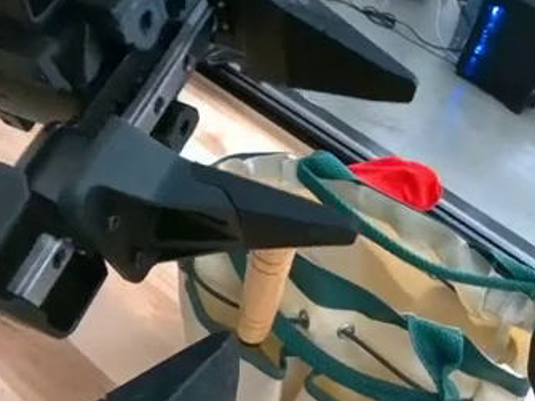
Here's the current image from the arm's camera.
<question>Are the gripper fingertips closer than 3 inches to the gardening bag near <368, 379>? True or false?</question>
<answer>False.</answer>
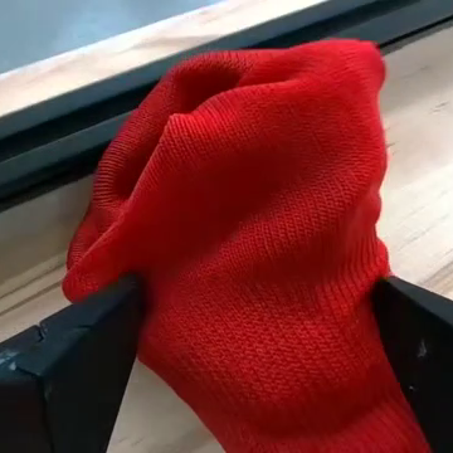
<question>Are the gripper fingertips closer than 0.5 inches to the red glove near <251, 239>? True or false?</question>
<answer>False.</answer>
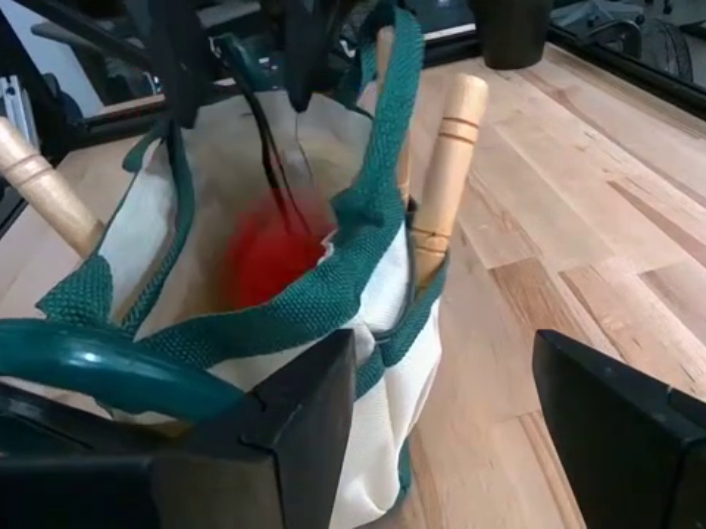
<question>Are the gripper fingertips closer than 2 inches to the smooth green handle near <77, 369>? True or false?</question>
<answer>False.</answer>
